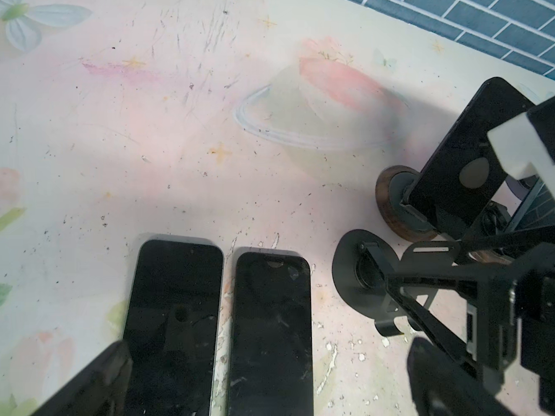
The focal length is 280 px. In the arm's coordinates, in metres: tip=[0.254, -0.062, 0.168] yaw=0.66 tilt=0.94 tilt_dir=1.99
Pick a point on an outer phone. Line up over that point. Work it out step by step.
Outer phone: at (270, 382)
Spot straight below the gripper: (204, 341)
Error right in the picture: about 0.056 m
Error up in the picture: about -0.029 m
Picture right, in the arm's axes = (cos(yaw), sin(yaw)) = (cos(0.66), sin(0.66)) = (0.790, 0.613)
Picture up, in the arm's axes = (-sin(yaw), cos(yaw)) = (-0.613, 0.790)
Move = error right * picture right + error up * picture up = 0.056 * (0.790, 0.613) + (-0.029) * (-0.613, 0.790) = (0.062, 0.011) m
Target = tip + move = (0.254, -0.062) + (0.062, 0.011) = (0.316, -0.051) m
Length of the move = sqrt(0.062^2 + 0.011^2) = 0.063 m
Lined up before moving (within 0.02 m)? 0.063 >= 0.02, so no
